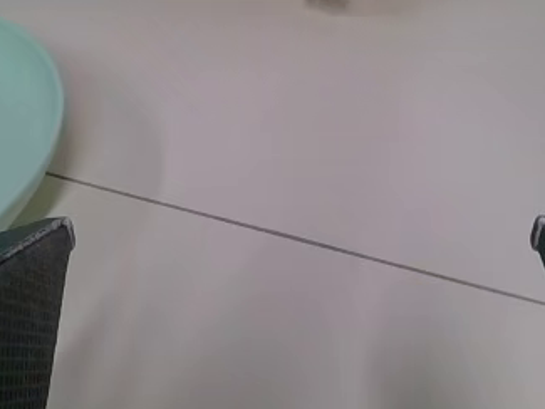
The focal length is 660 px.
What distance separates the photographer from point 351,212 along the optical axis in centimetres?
22.4

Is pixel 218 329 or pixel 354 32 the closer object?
pixel 218 329

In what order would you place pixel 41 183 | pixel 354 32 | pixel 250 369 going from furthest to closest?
pixel 354 32 > pixel 41 183 > pixel 250 369

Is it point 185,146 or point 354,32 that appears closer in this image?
point 185,146

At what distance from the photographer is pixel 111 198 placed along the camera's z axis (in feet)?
0.707

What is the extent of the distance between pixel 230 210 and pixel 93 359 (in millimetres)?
72

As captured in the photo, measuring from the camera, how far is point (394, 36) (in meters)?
0.338

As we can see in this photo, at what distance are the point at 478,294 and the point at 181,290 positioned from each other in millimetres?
86

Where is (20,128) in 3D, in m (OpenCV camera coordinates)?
(-0.088, -0.027, 0.223)

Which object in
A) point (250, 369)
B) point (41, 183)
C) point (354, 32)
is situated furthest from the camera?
point (354, 32)

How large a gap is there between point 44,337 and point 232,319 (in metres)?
0.098

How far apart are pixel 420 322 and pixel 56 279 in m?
0.121

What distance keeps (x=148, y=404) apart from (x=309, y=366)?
0.042 metres

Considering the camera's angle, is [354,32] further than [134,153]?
Yes

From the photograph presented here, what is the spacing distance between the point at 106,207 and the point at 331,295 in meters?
0.078

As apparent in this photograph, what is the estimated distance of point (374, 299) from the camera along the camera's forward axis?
0.635 ft

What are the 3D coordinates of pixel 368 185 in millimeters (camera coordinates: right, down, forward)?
(33, -7, 237)

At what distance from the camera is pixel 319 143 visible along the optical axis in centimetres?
25.5

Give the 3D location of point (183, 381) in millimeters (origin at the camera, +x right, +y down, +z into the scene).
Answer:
(-22, 44, 163)

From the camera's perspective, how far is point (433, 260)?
210 millimetres

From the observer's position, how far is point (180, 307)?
0.599 ft

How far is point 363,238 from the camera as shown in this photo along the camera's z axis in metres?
0.215

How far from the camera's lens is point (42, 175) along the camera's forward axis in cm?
20.0
